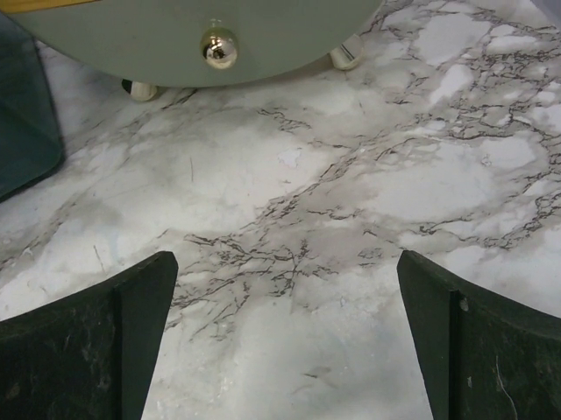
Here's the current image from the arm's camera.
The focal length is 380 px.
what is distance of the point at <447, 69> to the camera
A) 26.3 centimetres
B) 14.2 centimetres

A

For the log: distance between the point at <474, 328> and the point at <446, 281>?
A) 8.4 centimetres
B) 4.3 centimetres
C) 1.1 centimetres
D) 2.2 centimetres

D

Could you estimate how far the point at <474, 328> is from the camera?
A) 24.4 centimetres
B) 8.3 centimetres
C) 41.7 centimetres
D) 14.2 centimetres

B

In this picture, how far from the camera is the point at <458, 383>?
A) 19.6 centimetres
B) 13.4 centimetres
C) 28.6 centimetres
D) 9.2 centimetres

D

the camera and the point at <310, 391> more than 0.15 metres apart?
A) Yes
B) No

A

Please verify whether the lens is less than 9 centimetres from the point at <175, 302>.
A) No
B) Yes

A

